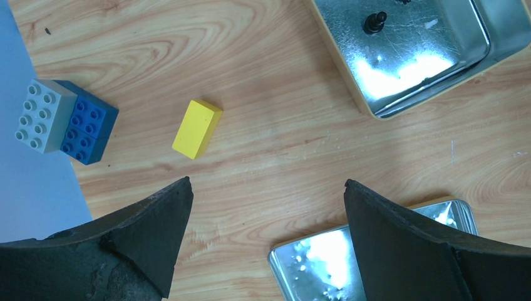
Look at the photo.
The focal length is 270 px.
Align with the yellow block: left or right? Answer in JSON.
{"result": "left"}
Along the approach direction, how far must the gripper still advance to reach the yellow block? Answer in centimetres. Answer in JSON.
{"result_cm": 9.8}
